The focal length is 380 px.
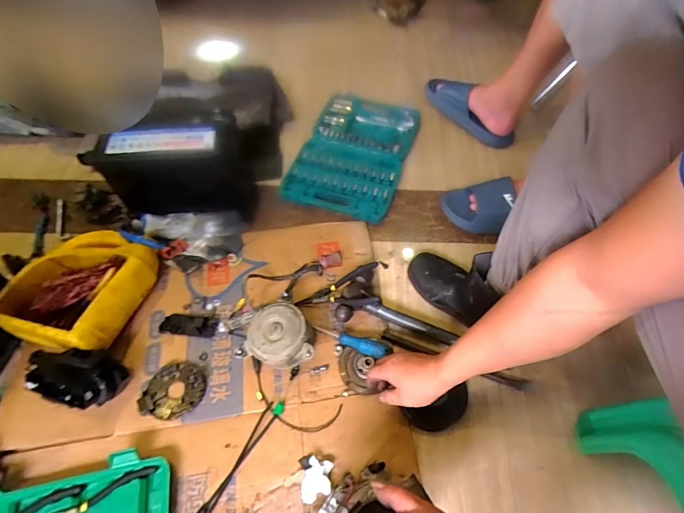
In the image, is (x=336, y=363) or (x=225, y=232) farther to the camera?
(x=225, y=232)

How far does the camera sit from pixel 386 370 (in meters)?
0.559

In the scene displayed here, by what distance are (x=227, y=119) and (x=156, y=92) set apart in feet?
1.566

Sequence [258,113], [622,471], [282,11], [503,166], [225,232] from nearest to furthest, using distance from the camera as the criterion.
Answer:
[622,471] < [225,232] < [258,113] < [503,166] < [282,11]

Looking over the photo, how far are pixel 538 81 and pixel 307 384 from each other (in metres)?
0.923

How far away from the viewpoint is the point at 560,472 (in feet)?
1.935

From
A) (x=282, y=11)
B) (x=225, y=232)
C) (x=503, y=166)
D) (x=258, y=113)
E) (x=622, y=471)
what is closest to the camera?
(x=622, y=471)

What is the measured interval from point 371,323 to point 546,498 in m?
0.389

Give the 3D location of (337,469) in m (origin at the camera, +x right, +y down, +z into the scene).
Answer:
(-0.004, 0.328, 0.595)

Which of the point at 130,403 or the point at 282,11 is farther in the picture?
the point at 282,11

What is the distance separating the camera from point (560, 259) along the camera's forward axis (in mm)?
394

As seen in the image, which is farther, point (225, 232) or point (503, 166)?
point (503, 166)

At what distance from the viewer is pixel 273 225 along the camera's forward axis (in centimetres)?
87.9

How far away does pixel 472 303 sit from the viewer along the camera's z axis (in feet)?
2.076

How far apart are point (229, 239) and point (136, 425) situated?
37.1 cm

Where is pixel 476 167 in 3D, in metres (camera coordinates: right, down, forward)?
(0.416, -0.274, 1.150)

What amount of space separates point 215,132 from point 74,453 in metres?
0.569

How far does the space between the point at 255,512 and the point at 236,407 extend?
0.155 m

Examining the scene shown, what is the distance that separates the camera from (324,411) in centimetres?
64.6

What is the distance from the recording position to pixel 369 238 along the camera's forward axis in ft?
2.756

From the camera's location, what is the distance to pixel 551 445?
0.612 m

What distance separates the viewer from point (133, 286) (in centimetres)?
70.5

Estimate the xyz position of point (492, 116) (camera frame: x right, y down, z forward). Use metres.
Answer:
(0.381, -0.353, 0.938)
